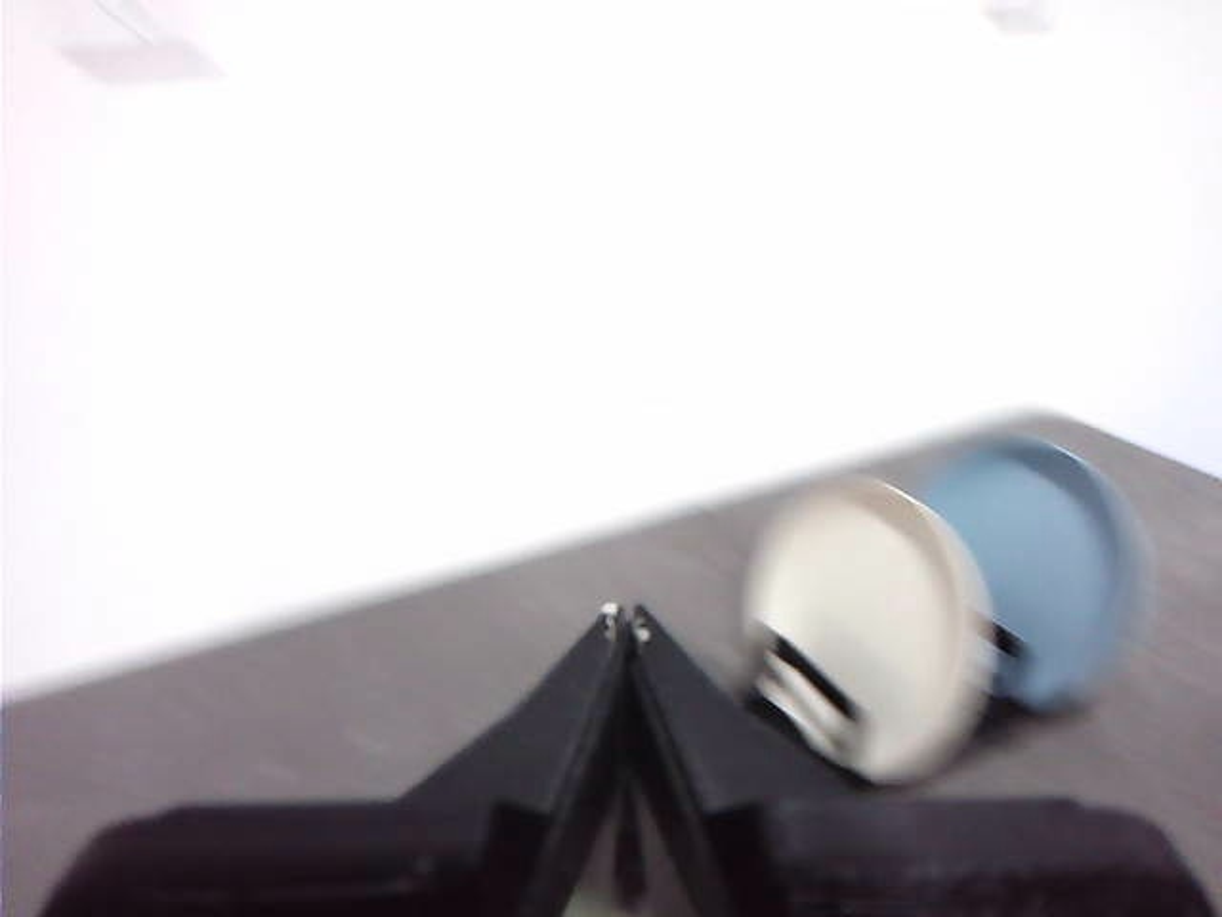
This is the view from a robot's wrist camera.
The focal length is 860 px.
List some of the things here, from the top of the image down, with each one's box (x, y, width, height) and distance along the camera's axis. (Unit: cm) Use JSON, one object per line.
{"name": "blue plate", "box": [924, 437, 224, 272], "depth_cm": 66.3}
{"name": "white plate", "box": [747, 478, 248, 305], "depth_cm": 63.9}

